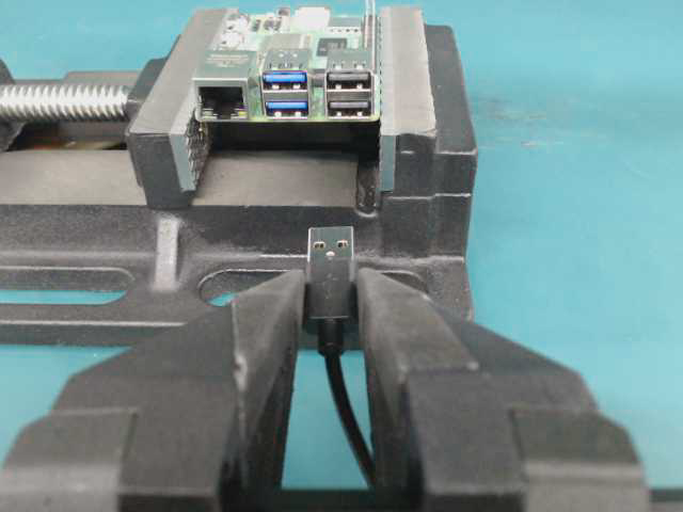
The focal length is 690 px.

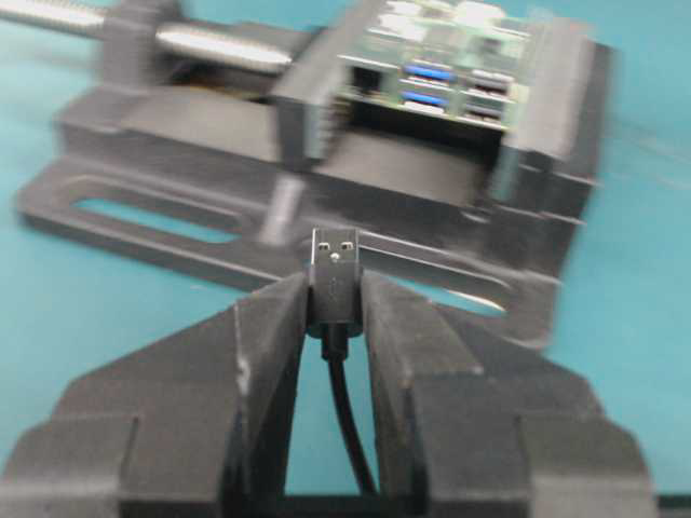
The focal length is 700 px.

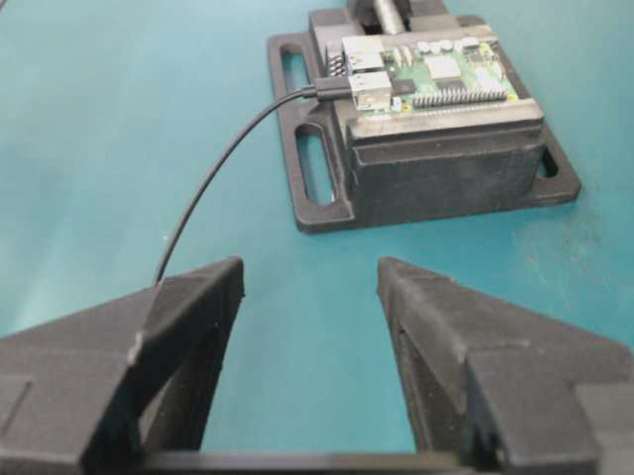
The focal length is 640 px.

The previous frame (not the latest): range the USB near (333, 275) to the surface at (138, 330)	80 millimetres
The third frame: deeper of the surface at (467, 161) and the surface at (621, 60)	the surface at (621, 60)
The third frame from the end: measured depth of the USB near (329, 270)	165 millimetres
